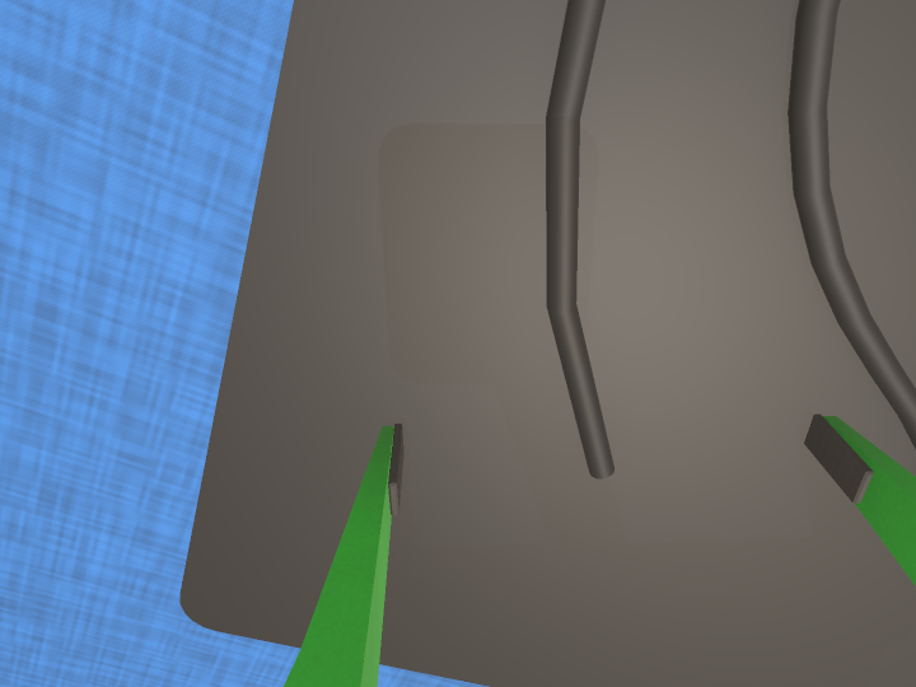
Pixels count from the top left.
1. What distance lies between point column 447, row 208 and the tips of the gripper? A rough figure will do. Write numbers in words.
six centimetres
2. How far apart are the jaw tips and point column 842, row 215? A rough figure will do. Write numbers in words.
six centimetres
3. Homework: in the wrist camera image, how far above or below the gripper axis is point column 842, row 46? A rough figure will do. Write numbers in words.
eight centimetres up
4. Lateral offset direction of point column 842, row 46 relative to the TCP: left or right?
right
5. How much distance separates the camera from point column 842, row 46? A rough figure will do. Write numbers in words.
ten centimetres
